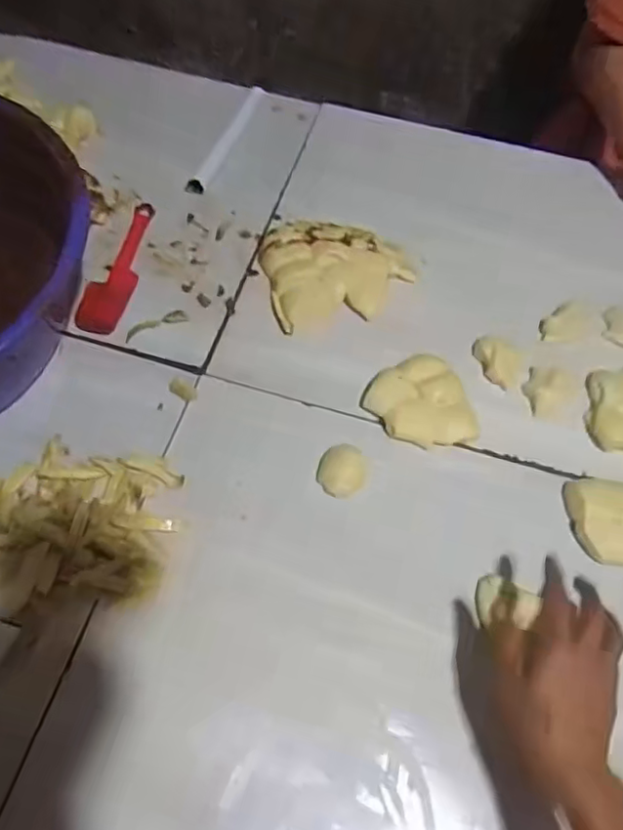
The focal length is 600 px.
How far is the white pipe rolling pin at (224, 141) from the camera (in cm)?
82.1
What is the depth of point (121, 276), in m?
0.703
